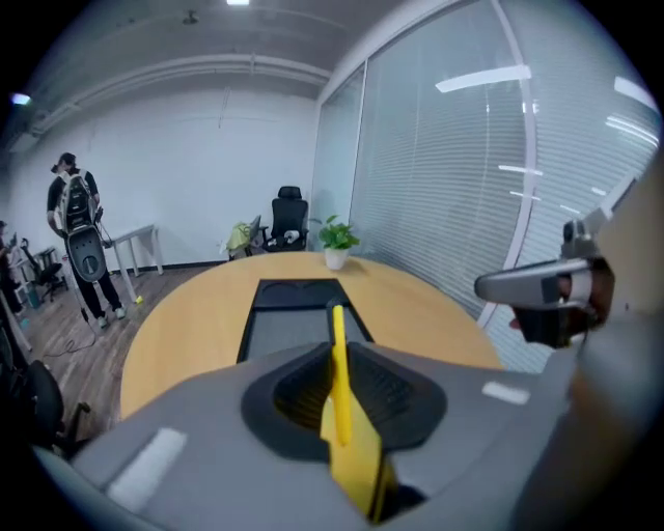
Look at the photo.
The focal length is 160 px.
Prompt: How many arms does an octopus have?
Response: Eight arms

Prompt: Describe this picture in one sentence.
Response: A fisheye view shows a round wooden-looking table with a dark tray-like object and a potted plant on it, in an office room where a person stands at the left wearing a large device on their body.

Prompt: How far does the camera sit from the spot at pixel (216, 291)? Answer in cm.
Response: 41.3 centimeters.

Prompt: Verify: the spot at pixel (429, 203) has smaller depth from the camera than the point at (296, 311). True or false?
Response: False.

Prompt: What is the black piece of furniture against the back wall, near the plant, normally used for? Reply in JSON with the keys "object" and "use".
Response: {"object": "office chair", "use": "sitting on, usually at a desk"}

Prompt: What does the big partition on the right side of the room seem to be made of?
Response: It seems to be made of glass panels with blinds behind them.

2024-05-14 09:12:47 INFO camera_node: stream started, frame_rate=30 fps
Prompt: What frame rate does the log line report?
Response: The log line reports a frame rate of 30 fps.

